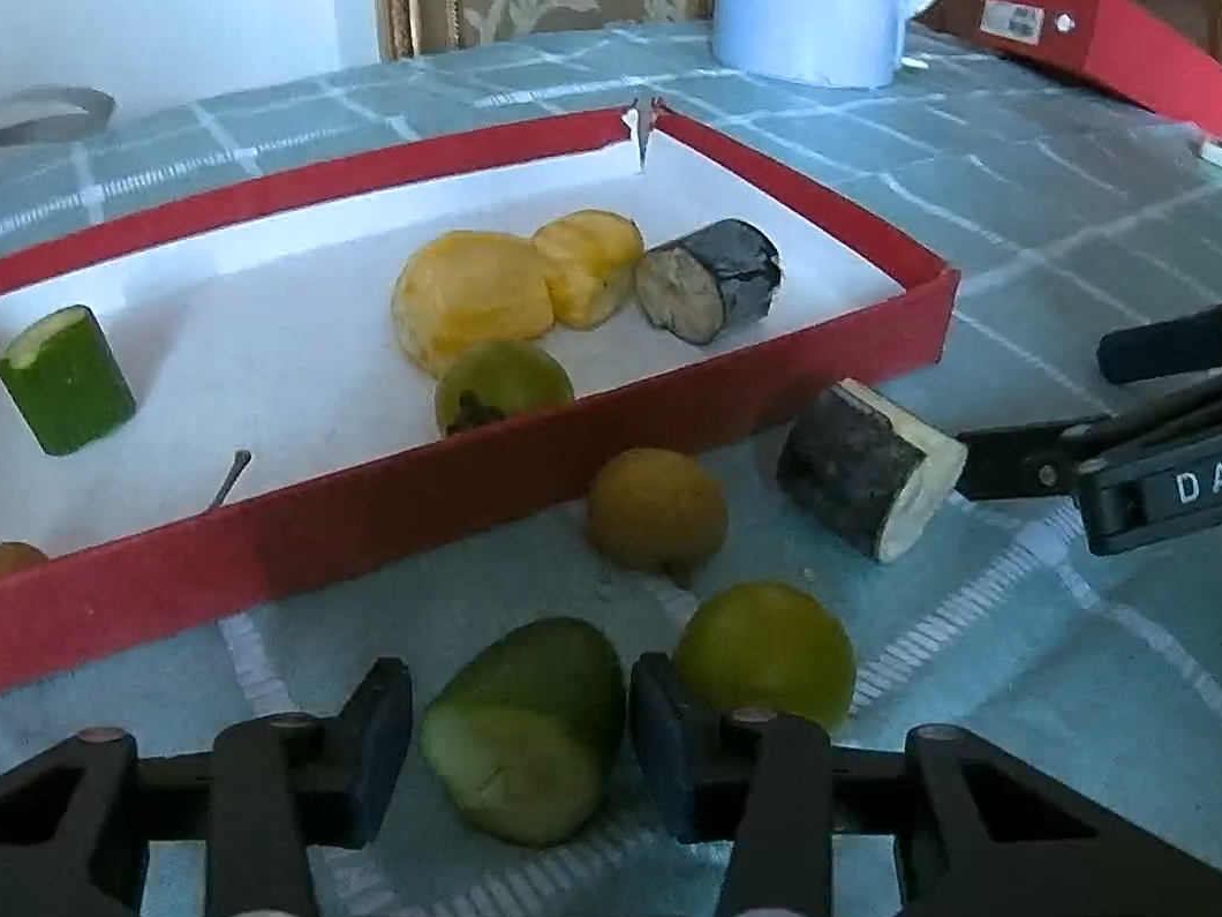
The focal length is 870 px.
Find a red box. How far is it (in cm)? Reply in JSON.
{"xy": [1076, 24], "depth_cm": 60.2}
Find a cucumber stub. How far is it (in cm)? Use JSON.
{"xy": [63, 378], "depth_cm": 21.9}
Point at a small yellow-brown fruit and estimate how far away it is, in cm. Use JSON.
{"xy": [653, 503], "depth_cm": 18.3}
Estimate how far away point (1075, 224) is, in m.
0.371
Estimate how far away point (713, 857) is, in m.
0.138
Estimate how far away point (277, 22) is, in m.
0.700
